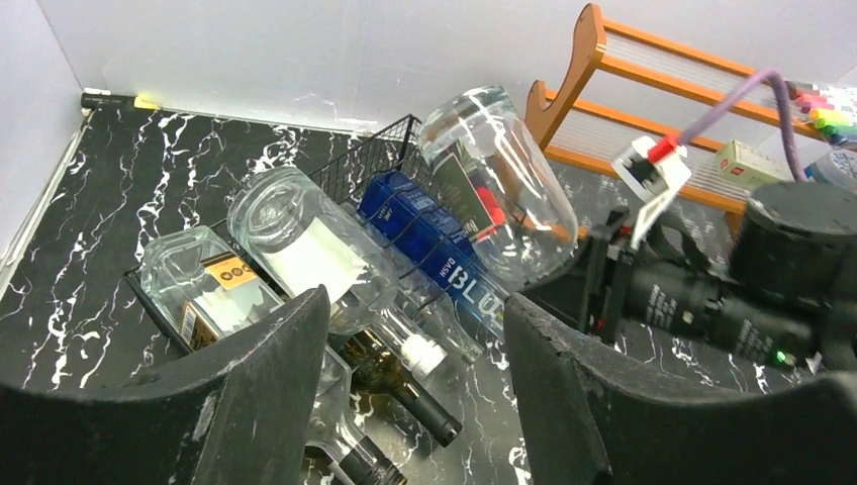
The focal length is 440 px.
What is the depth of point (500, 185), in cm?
35.5
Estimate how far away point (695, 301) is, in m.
0.29
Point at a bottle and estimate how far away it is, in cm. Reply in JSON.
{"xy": [310, 247], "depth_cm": 43.3}
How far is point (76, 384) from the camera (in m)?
0.44
